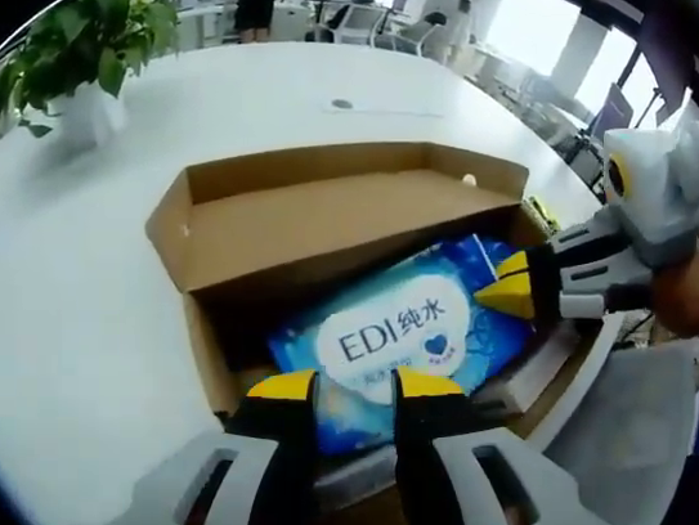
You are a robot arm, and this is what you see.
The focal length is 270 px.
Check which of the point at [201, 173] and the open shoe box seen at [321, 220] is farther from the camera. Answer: The point at [201, 173].
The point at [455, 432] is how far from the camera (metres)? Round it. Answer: About 0.06 m.
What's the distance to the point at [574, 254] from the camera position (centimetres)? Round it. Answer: About 14 cm.
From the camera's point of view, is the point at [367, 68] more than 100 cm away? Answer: No.
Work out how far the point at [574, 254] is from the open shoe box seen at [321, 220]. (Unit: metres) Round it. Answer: About 0.19 m.
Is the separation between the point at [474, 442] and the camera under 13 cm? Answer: Yes.
